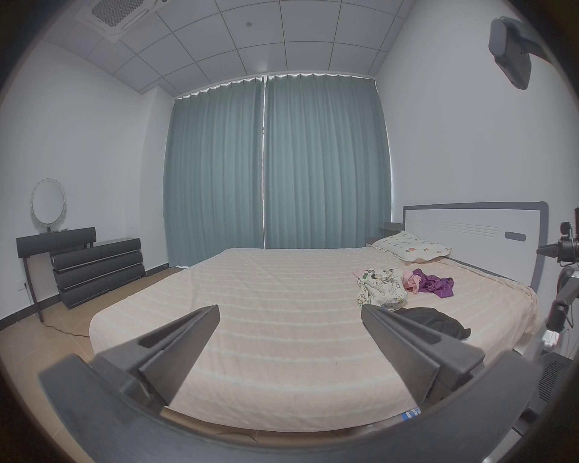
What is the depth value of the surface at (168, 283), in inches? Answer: 27.7 in
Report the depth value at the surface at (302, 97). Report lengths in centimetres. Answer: 176.2 cm
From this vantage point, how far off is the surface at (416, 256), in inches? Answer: 36.9 in
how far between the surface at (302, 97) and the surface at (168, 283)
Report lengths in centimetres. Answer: 254.2 cm
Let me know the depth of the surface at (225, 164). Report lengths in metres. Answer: 1.917 m
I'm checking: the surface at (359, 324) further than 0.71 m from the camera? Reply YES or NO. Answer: NO
